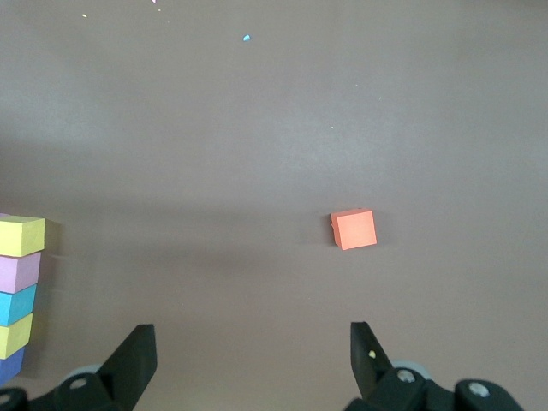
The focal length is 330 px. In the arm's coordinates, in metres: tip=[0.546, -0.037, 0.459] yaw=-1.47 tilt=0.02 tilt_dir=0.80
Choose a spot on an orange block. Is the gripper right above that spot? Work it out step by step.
Orange block: pixel (353, 224)
Where the gripper would land: (271, 214)
Error right in the image ≈ 0.140 m
Error up in the image ≈ -0.012 m
Image right, in the arm's axes = (cos(yaw), sin(yaw)) = (cos(-1.47), sin(-1.47)) = (0.101, -0.995)
Image up, in the arm's axes = (-sin(yaw), cos(yaw)) = (0.995, 0.101)
Move = error right × image right + error up × image up = 0.140 × (0.101, -0.995) + (-0.012) × (0.995, 0.101) = (0.002, -0.141) m
Target = tip + move = (0.546, -0.037) + (0.002, -0.141) = (0.548, -0.178) m
Length of the move = √(0.002² + (-0.141)²) = 0.141 m
Lined up (within 0.02 m)? 0.141 ≥ 0.02, so no
